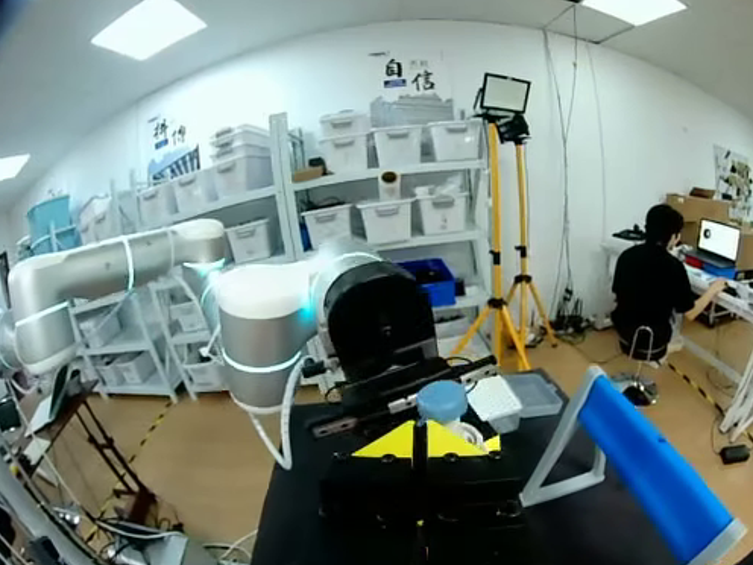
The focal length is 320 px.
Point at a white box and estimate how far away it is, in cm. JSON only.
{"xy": [387, 219], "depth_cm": 166.4}
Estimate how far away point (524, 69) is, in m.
1.92
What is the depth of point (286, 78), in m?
1.76
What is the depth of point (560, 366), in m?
2.13
